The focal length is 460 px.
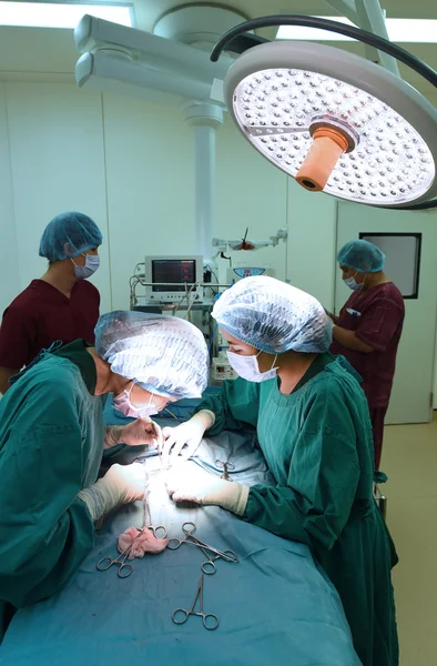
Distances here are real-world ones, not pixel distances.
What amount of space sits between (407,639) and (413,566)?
45cm

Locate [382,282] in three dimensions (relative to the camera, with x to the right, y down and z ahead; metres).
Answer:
(0.87, -0.27, 2.45)

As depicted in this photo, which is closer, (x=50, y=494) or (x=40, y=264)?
(x=50, y=494)

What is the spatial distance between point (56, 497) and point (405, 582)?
1860 mm

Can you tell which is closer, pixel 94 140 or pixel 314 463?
pixel 314 463

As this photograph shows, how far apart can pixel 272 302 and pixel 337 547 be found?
2.24 ft

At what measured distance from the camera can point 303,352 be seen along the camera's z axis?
1.41 m

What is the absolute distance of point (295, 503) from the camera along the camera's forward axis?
1190 millimetres

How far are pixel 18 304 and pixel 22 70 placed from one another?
1.85 m

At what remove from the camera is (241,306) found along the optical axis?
1313mm

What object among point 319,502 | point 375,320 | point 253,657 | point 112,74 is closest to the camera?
point 253,657

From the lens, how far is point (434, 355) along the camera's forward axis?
3.77 meters

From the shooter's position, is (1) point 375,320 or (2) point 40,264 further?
(2) point 40,264

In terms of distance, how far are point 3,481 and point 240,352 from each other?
738 millimetres

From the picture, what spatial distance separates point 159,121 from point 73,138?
600 mm

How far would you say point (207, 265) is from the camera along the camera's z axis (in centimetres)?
264

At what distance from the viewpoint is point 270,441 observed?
1.45 metres

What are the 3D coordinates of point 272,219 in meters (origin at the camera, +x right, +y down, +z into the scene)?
(0.40, -0.85, 3.46)

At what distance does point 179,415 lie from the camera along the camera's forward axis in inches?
79.9

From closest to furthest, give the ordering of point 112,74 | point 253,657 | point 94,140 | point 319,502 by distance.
point 253,657
point 319,502
point 112,74
point 94,140

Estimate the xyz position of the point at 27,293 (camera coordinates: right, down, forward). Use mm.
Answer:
(-782, -161, 1885)

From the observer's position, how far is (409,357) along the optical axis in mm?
3711

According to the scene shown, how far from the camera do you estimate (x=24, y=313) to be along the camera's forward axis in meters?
1.83
